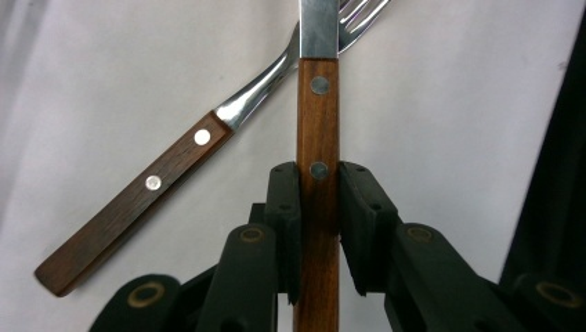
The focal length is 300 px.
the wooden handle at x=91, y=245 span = 10 cm
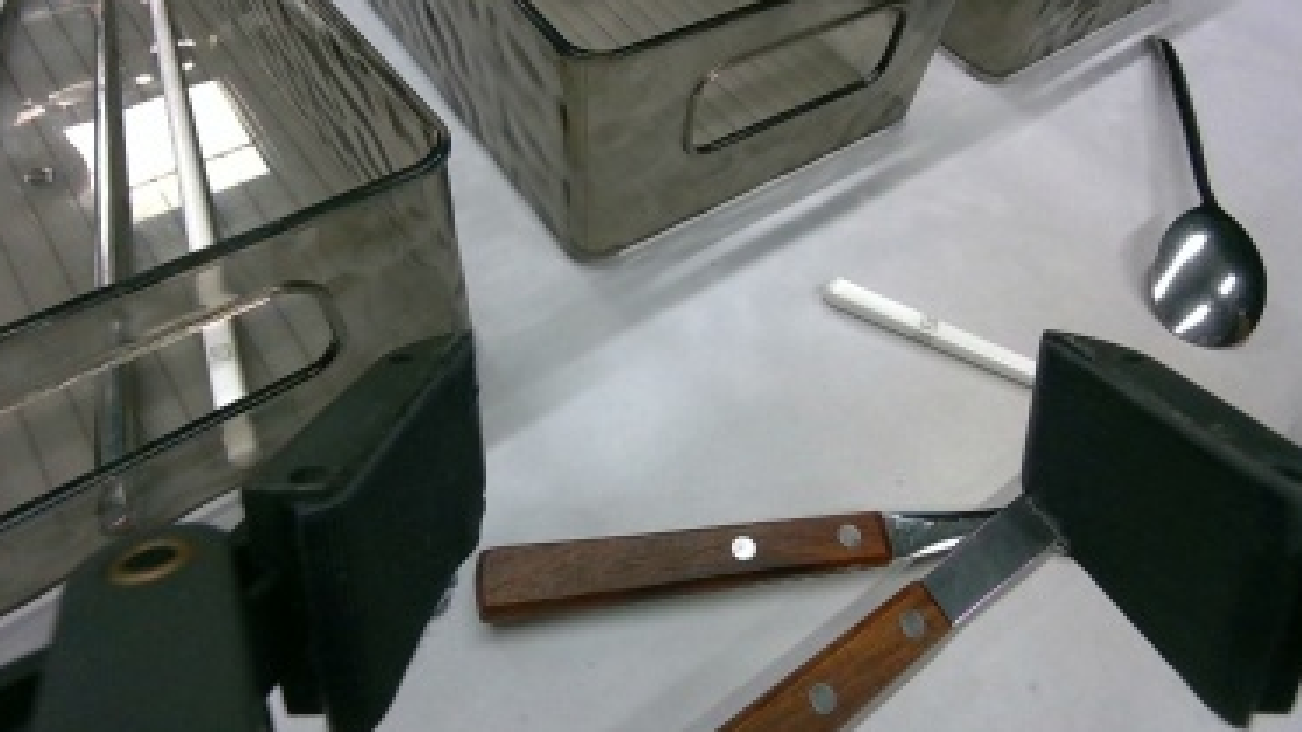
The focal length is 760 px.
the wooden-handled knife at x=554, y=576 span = 12 cm
